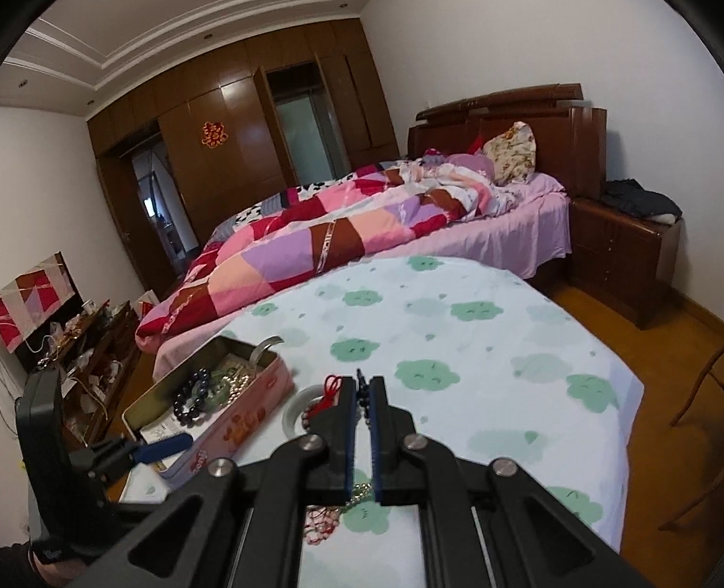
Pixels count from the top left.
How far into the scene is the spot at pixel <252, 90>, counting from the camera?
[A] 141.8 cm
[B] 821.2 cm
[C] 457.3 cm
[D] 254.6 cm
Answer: [D]
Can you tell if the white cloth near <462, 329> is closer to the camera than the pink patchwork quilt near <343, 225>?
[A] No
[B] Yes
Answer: [B]
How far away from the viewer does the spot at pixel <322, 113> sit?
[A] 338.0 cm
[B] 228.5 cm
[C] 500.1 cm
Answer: [A]
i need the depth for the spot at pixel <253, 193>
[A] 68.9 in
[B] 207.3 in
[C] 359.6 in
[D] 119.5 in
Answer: [D]
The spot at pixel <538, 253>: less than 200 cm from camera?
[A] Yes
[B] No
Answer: [A]
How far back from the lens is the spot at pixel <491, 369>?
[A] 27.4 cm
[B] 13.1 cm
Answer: [A]
